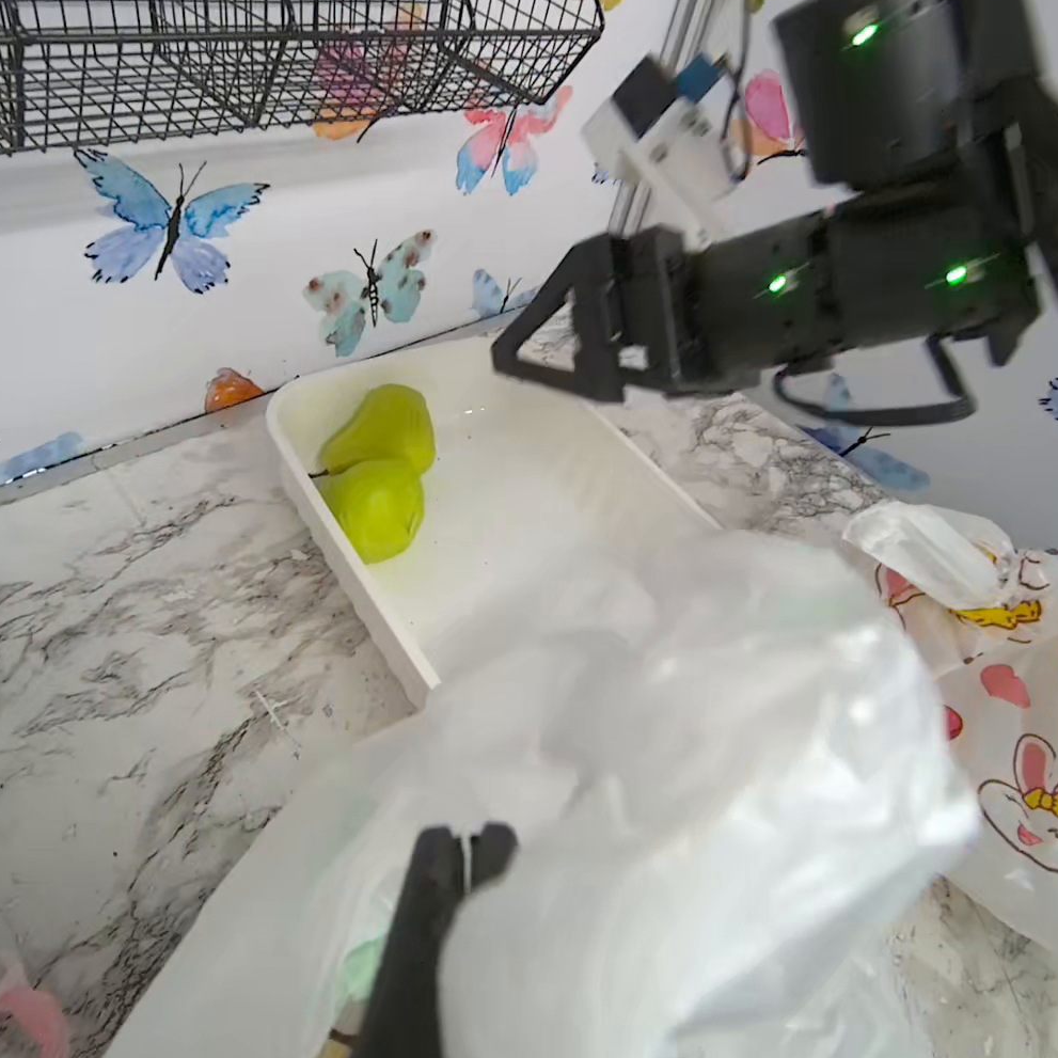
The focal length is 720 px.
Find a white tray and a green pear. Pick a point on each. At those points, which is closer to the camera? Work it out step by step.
White tray: at (548, 495), depth ≈ 60.3 cm
Green pear: at (384, 428), depth ≈ 52.6 cm
Compare the depths: 52.6 < 60.3
Closer: green pear
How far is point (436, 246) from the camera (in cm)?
71.6
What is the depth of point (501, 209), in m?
0.751
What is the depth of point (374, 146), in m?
0.602
